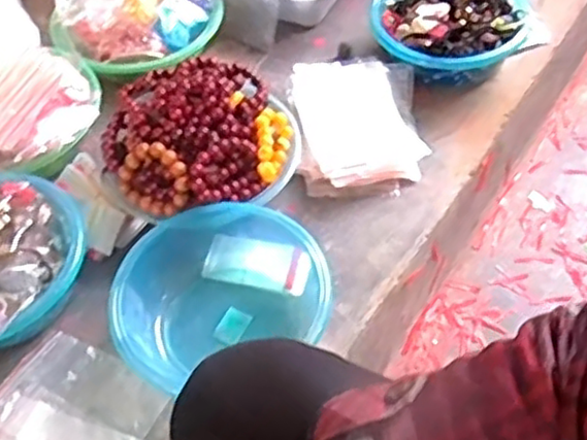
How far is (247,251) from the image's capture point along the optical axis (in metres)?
0.84

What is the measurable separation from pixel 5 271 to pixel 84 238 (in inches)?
3.63

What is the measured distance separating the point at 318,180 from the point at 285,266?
0.12 metres

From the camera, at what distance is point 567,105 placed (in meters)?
1.24

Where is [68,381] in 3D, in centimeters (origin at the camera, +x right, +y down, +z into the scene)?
(-23.5, 17.6, 76.2)

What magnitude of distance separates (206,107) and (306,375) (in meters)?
0.42

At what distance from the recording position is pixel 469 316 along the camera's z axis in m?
0.98

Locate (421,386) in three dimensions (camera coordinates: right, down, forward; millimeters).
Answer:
(72, 94, 376)

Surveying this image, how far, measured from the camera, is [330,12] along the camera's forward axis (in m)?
1.13

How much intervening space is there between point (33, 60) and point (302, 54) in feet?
1.31

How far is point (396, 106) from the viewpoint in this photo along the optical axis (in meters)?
0.95

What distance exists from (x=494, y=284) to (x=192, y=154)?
1.614ft

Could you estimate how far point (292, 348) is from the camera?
510 mm

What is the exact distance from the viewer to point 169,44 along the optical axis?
1001mm

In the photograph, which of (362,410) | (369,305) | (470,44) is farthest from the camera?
(470,44)

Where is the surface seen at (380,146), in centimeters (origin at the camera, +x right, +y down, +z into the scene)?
(11.8, -9.3, 91.3)

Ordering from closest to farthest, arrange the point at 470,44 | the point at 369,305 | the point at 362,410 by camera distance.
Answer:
the point at 362,410 → the point at 369,305 → the point at 470,44

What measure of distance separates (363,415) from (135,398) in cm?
43.1

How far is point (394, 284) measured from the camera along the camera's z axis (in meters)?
0.82

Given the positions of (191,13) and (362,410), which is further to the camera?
(191,13)

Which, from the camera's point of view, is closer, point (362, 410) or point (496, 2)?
point (362, 410)

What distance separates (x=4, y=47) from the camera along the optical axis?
1.12 m
